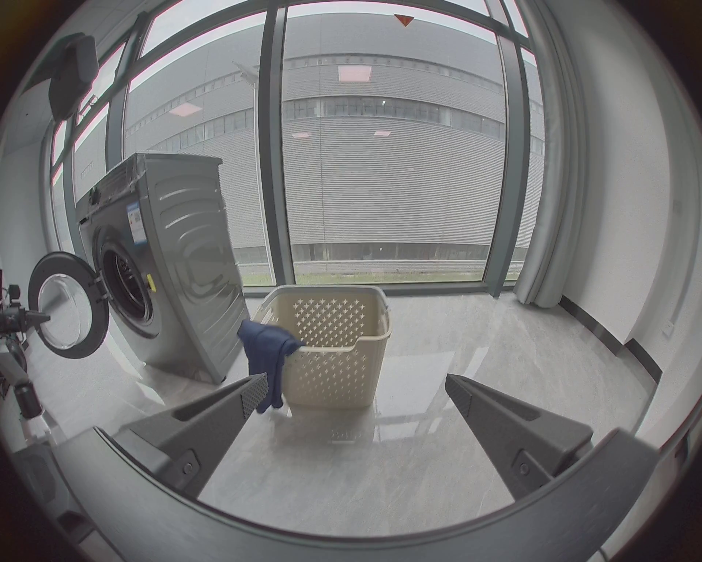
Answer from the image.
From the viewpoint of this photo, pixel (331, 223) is 44in away.
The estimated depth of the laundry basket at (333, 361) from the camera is 18in.
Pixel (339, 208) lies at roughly 43in from the camera.
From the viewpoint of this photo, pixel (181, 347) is 20in away.
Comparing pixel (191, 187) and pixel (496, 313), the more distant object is pixel (496, 313).
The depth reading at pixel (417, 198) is 42in.
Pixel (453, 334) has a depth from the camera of 36in.
